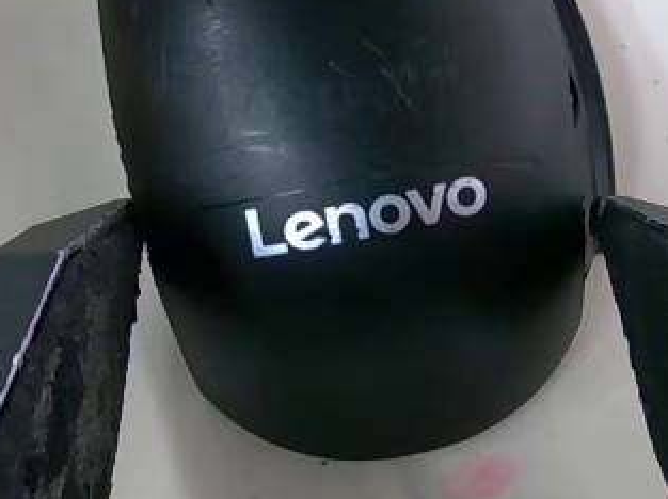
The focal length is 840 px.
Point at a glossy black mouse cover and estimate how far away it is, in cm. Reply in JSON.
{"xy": [357, 88], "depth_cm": 9.6}
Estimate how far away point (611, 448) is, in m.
0.094
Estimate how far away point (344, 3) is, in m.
0.100
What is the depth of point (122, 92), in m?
0.109
